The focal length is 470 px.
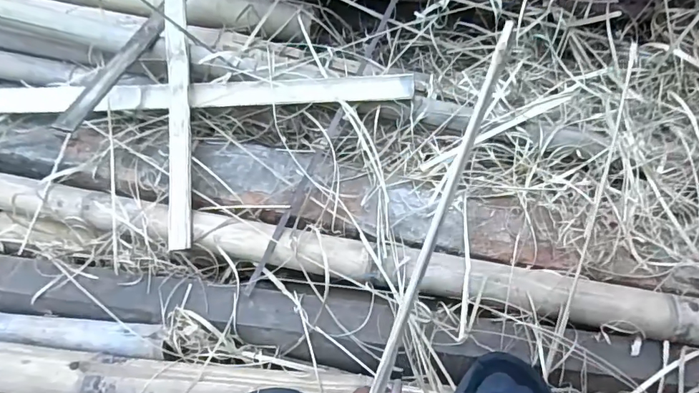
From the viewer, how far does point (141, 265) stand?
596 mm

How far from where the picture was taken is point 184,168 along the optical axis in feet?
2.05

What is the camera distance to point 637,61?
29.39 inches

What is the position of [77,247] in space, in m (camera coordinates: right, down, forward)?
(-0.363, 0.068, 0.658)

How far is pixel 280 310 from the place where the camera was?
0.56 metres

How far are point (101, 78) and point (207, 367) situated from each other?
39.2cm

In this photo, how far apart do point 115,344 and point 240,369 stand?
157 mm

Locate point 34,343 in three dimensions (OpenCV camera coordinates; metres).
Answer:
(-0.371, 0.174, 0.582)

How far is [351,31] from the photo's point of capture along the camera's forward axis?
2.957 ft

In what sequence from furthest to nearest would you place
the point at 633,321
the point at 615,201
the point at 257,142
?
the point at 257,142
the point at 615,201
the point at 633,321

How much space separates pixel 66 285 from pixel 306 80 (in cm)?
39.2

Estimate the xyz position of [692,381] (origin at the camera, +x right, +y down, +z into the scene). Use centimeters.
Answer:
(35.8, 19.2, 46.6)

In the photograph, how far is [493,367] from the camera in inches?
18.89

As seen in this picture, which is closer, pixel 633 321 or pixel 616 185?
pixel 633 321

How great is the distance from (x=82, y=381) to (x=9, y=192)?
299mm

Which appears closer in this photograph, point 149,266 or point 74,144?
point 149,266

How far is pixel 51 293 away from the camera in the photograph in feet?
1.94

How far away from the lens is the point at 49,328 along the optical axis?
1.933 ft

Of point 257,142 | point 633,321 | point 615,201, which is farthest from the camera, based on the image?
point 257,142

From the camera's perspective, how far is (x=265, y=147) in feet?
2.32

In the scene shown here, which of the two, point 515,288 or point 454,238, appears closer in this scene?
point 515,288

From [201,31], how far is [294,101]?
323 mm

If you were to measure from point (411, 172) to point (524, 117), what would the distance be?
0.16 metres
